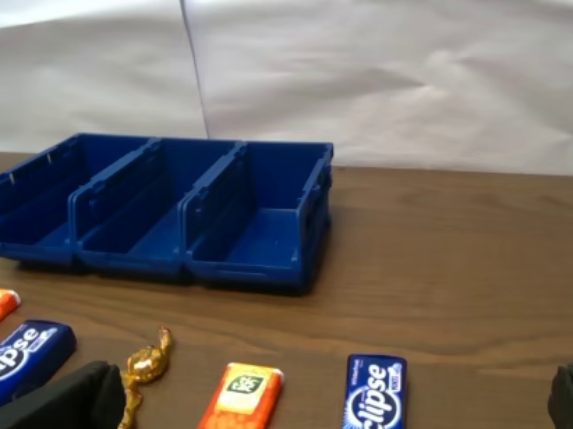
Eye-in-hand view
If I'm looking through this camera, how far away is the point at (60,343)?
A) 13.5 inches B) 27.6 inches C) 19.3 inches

A)

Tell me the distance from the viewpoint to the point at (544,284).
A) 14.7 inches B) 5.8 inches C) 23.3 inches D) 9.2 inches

A)

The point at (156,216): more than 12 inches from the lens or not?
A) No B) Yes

B)

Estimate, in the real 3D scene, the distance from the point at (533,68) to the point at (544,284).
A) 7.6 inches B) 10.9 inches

B)

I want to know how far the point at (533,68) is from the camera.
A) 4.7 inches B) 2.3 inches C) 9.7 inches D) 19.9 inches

D)

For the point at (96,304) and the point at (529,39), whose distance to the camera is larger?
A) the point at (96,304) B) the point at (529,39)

B)

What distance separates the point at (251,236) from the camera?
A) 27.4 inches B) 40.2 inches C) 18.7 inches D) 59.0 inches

C)

